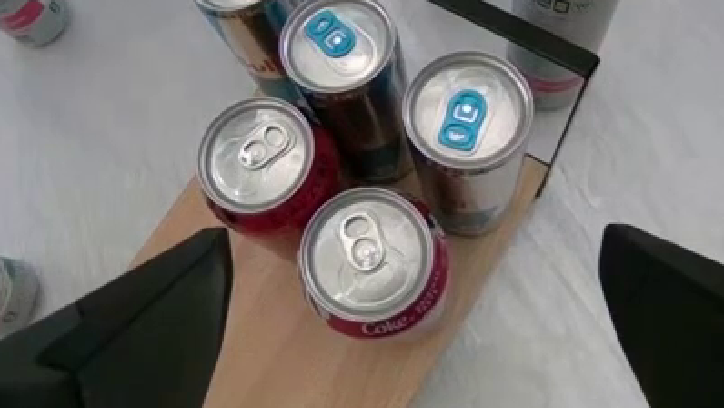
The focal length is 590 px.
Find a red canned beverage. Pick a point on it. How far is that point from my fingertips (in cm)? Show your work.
Where the fingertips would meet: pixel (418, 266), depth ≈ 10.9 cm
Red canned beverage: pixel (372, 257), depth ≈ 23.7 cm
Ahead = object depth − fingertip depth = 23.7 − 10.9 = 12.8 cm
Right of the fingertips ≈ -0.6 cm
Down from the fingertips ≈ 1.8 cm
Straight-line distance = √(ahead² + right² + down²) = √(12.8² + (-0.6)² + 1.8²) = 12.9 cm
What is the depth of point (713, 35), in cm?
41.5
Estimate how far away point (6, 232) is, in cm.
46.3
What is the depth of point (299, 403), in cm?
34.0
